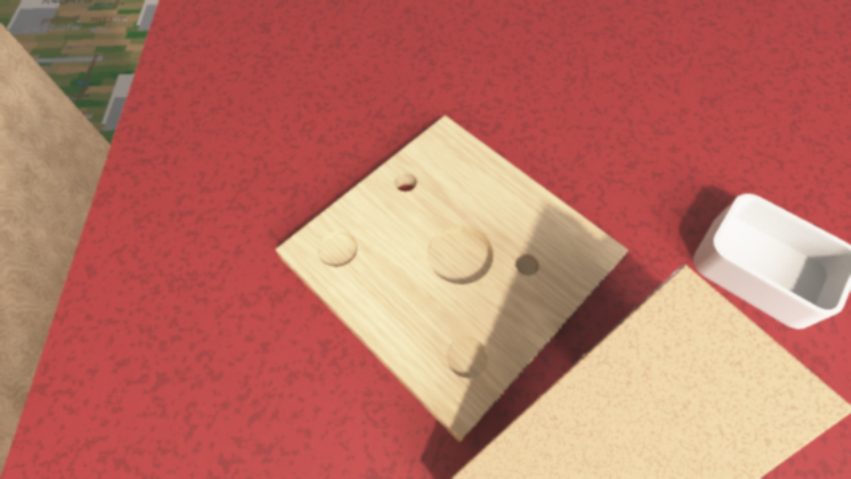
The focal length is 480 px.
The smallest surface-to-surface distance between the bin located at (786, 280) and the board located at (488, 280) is 4 cm.
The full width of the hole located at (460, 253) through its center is 4 cm.
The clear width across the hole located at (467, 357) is 2 cm.
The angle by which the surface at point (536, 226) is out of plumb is 90 degrees.
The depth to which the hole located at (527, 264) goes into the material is 1 cm.
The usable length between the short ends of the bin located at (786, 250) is 7 cm.
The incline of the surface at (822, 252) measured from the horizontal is 90 degrees.
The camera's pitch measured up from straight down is 28 degrees.
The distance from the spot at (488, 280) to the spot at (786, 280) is 18 cm.
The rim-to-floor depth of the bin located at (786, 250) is 2 cm.
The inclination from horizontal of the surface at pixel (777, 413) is 35 degrees.
